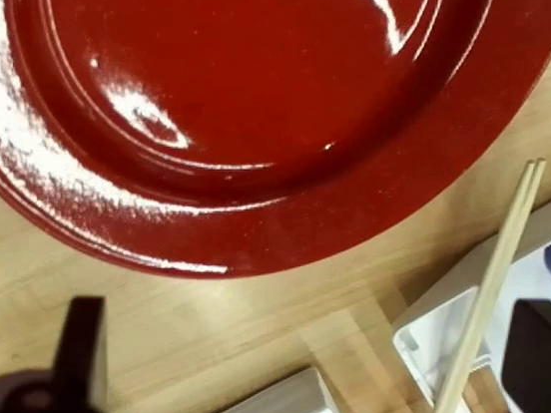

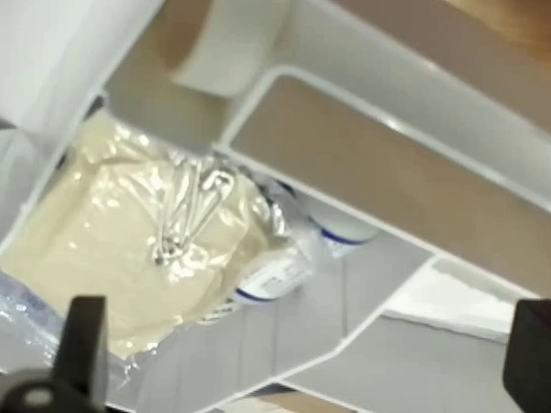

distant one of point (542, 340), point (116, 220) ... point (116, 220)
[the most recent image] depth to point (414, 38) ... 130 mm
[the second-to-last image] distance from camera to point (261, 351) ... 404 mm
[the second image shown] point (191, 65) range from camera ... 134 mm
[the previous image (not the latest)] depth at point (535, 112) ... 377 mm
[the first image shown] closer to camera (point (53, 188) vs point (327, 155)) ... point (53, 188)
